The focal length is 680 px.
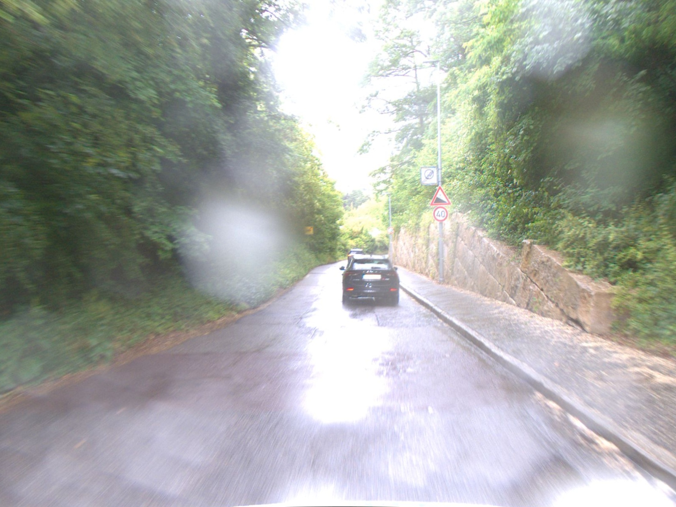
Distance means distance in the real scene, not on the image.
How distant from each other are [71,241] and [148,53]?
234 inches

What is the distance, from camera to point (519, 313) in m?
13.7

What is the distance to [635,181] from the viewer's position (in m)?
14.4

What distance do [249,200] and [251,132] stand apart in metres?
4.36

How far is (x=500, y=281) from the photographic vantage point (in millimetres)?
17655

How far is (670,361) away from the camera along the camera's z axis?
7792 millimetres

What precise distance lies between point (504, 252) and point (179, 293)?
844 cm

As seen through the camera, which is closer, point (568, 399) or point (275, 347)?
point (568, 399)

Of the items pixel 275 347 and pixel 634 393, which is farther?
pixel 275 347

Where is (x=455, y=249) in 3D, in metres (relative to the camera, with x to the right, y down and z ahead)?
(4.35, -0.13, 25.37)

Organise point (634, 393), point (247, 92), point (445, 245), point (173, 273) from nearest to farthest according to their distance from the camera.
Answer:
point (634, 393)
point (173, 273)
point (247, 92)
point (445, 245)

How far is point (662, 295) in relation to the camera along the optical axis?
9675mm

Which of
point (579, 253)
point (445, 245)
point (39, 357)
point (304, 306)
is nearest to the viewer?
point (39, 357)

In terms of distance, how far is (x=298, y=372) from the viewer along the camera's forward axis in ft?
28.9

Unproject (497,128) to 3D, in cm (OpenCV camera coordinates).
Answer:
(445, -333, 1905)

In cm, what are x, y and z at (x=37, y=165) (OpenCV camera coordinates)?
(-397, -110, 902)

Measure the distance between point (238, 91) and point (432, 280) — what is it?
1348cm

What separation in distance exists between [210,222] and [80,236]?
30.8ft

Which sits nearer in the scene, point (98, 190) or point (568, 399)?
point (568, 399)

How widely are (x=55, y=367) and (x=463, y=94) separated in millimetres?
14245

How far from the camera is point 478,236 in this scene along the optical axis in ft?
67.0

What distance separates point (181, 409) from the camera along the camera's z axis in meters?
6.78

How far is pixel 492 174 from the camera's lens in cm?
2031
